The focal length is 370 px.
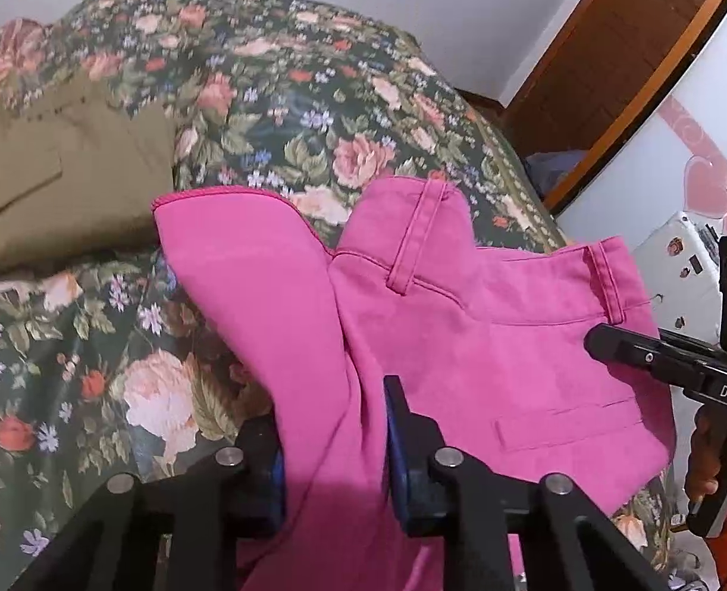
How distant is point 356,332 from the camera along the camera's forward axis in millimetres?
119

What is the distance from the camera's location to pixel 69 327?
6.11 inches

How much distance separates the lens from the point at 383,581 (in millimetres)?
82

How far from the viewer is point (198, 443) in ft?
0.444

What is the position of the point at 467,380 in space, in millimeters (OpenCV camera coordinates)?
(42, 34, 140)

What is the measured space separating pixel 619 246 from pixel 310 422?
20.1 centimetres

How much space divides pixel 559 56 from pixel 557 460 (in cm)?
243.1

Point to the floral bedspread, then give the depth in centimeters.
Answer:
(278, 91), 29.5 centimeters

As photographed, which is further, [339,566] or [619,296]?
[619,296]

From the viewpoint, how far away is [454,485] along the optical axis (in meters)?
0.069

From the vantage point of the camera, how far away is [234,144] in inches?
10.80

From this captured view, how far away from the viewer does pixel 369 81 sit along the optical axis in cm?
35.3

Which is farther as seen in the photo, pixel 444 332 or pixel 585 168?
pixel 585 168

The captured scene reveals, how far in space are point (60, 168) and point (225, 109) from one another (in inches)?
6.03

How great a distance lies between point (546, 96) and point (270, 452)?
2.456 meters

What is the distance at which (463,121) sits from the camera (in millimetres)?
443

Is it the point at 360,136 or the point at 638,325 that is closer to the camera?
the point at 638,325

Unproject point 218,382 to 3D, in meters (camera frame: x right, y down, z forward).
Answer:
(-0.065, 0.039, 0.152)
